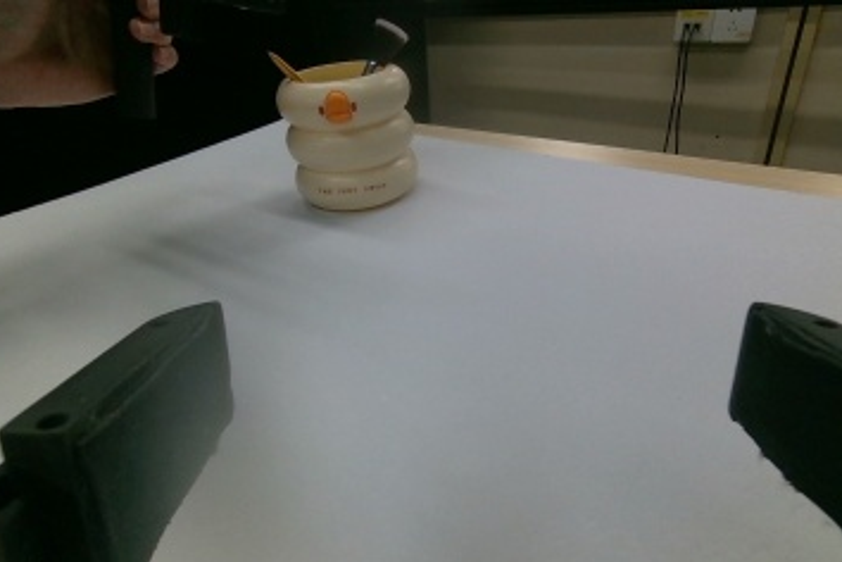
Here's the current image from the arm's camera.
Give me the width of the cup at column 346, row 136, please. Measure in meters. ~0.097 m
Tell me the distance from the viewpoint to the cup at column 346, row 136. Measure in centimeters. ~37.5 cm
